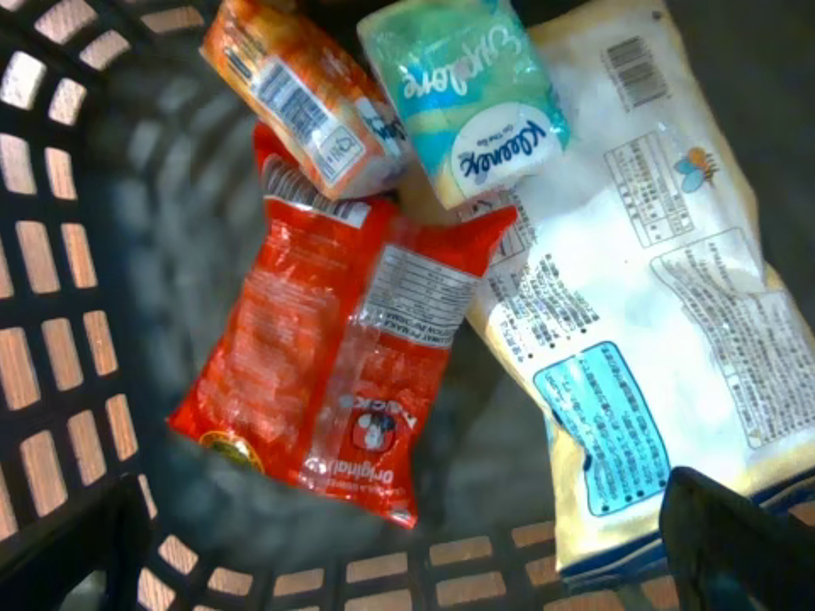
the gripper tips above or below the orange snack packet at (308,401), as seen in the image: below
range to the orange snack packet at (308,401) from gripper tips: 12 cm
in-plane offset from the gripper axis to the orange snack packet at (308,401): left 4 cm; down 5 cm
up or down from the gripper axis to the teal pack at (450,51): up
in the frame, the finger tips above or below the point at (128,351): below
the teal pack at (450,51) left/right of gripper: right
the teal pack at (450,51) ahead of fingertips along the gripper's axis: 13 cm
